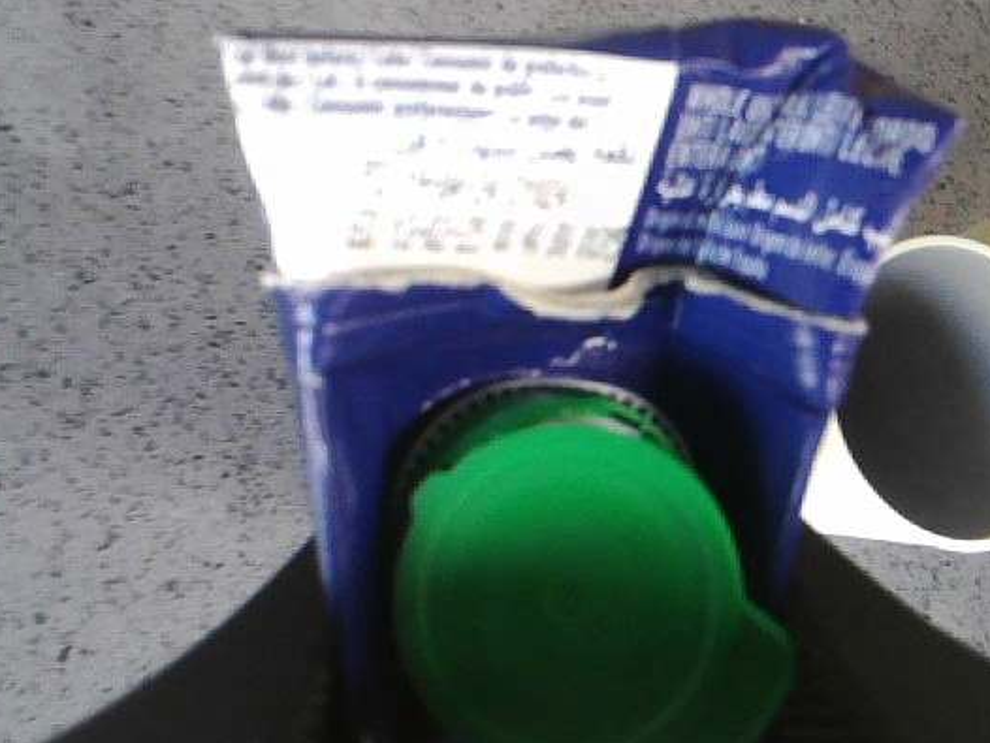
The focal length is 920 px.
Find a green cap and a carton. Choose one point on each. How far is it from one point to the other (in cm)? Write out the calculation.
Green cap: at (580, 602), depth ≈ 7.7 cm
Carton: at (541, 181), depth ≈ 7.5 cm
Gap in the image plane ≈ 3.5 cm
Depth gap = 7.7 - 7.5 = 0.2 cm
Straight-line distance = sqrt(gap in the image plane^2 + depth gap^2) = sqrt(3.5^2 + 0.2^2) = 3.5 cm
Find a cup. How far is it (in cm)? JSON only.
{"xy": [964, 397], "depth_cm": 28.6}
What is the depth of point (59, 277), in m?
0.29
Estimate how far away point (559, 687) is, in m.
0.08
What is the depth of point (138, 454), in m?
0.28
